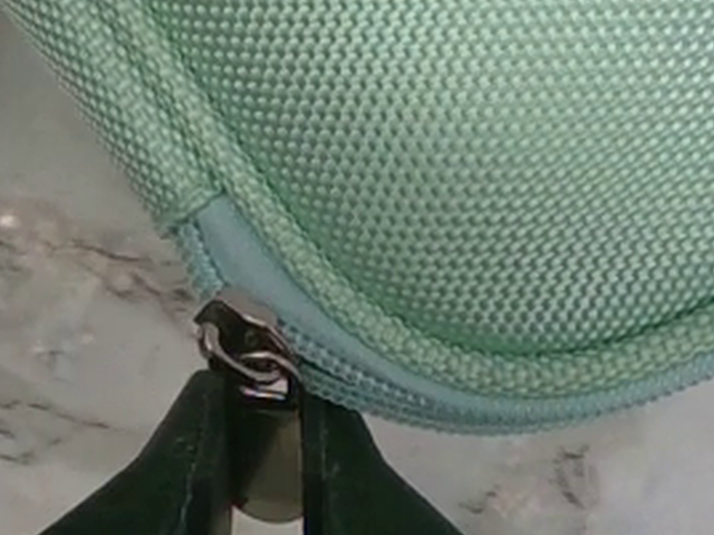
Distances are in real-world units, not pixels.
Point (35, 384) and point (430, 216) sit about 127 mm from each other.
The additional distance from the camera to point (35, 384), beyond point (507, 405), is 93 mm.
Between point (209, 115) and point (22, 493), the greater distance from the camera belongs to point (22, 493).
From the viewpoint of this photo, point (97, 240) is 206 mm away.
Point (430, 216) sits 113 mm from the camera.
The distance from point (209, 115) to point (230, 296) is 20 mm.
Looking through the camera, point (230, 296) is about 117 mm away.
